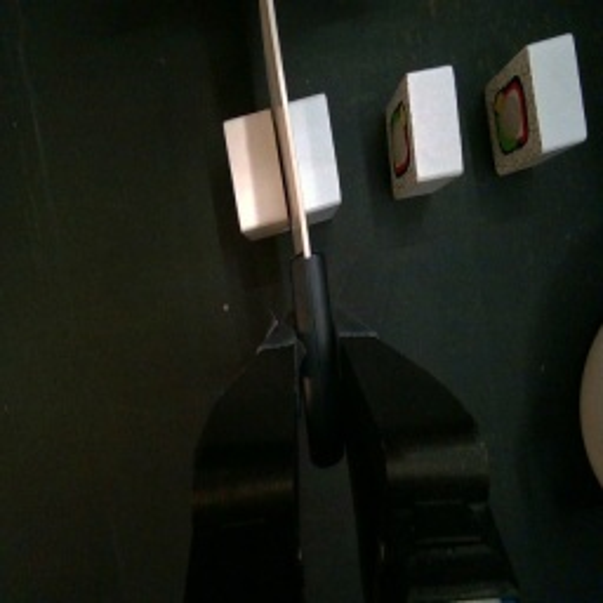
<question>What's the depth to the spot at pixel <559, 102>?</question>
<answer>19.1 cm</answer>
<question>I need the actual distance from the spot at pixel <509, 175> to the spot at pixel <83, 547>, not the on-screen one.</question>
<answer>31.6 cm</answer>
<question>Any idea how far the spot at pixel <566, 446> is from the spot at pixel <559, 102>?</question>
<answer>15.6 cm</answer>
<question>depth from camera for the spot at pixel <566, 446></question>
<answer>23.2 cm</answer>
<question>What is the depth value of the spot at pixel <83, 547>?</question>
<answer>22.2 cm</answer>
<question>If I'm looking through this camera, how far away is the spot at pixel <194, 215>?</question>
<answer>22.8 cm</answer>
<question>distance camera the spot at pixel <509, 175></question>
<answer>23.2 cm</answer>
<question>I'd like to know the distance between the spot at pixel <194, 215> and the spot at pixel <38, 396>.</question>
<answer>12.5 cm</answer>
